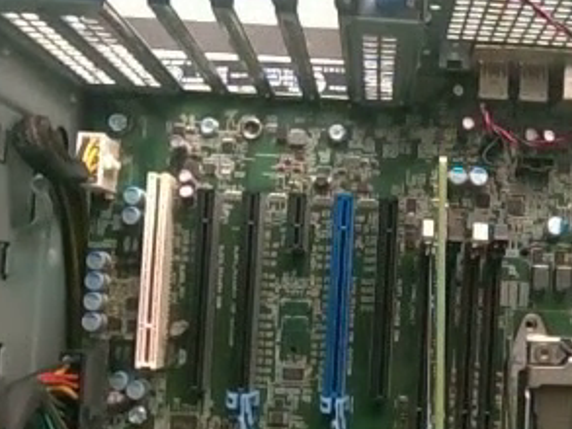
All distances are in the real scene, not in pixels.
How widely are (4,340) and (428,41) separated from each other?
0.673ft

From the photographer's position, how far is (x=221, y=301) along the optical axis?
0.353m

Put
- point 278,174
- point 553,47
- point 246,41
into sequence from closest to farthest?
1. point 246,41
2. point 553,47
3. point 278,174

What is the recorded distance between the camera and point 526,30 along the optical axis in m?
0.299

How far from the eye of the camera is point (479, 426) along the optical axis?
0.329 metres

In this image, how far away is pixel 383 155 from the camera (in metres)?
0.353

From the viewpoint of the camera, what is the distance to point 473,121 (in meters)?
0.348

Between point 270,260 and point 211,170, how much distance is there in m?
0.049

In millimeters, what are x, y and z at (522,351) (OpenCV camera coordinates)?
(106, 62, 332)

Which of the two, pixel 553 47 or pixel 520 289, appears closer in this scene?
pixel 553 47

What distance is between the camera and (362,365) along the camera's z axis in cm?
34.2

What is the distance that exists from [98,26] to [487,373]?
211mm

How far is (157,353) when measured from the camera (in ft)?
1.122

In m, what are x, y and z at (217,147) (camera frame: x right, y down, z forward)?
(-0.030, -0.030, 0.363)

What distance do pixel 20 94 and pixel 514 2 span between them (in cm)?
18.9

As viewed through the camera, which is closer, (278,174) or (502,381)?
(502,381)

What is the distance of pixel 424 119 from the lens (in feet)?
1.158

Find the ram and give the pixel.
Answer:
(440, 350)
